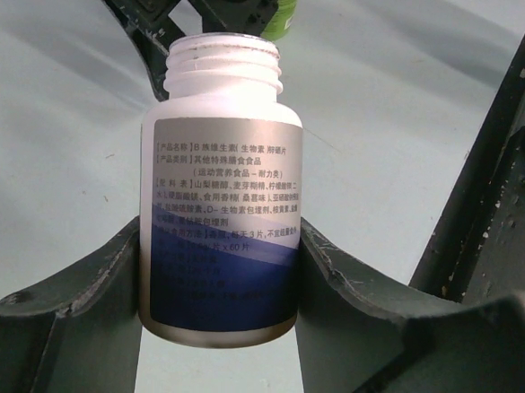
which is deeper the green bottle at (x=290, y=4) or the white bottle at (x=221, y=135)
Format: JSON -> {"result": "green bottle"}
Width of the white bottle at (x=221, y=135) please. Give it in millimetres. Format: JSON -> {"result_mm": 45}
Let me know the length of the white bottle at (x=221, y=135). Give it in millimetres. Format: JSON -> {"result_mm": 82}
